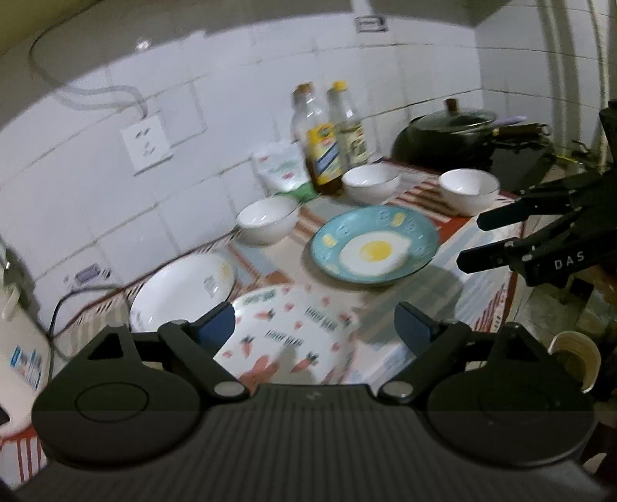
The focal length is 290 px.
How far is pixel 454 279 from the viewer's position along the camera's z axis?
1.200 ft

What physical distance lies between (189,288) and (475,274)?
0.462 metres

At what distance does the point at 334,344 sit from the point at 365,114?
2.062 feet

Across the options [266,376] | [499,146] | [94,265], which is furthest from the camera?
[499,146]

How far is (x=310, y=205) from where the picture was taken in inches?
25.38

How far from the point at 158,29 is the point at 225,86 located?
19.5 cm

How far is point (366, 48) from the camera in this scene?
651mm

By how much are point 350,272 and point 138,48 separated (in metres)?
0.558

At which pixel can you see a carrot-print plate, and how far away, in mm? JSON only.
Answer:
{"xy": [293, 332], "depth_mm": 351}

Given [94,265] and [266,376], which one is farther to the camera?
[94,265]

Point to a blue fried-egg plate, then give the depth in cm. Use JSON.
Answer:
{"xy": [374, 247], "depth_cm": 45.6}

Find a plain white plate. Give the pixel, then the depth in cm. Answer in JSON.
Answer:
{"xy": [181, 290], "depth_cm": 47.0}

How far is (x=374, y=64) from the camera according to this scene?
687mm

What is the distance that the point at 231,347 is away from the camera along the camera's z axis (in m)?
0.347

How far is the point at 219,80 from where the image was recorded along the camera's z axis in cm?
49.8

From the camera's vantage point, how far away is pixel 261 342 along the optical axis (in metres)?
0.347

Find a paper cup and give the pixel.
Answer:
(577, 355)

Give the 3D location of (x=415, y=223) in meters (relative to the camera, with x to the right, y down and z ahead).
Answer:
(0.175, -0.023, 0.461)

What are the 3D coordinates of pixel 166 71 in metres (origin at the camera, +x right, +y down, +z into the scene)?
(-0.274, -0.316, 0.432)

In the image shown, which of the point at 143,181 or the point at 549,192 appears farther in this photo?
the point at 143,181

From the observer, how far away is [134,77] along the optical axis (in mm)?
399

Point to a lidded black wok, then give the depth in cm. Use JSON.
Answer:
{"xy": [451, 135], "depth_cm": 61.5}
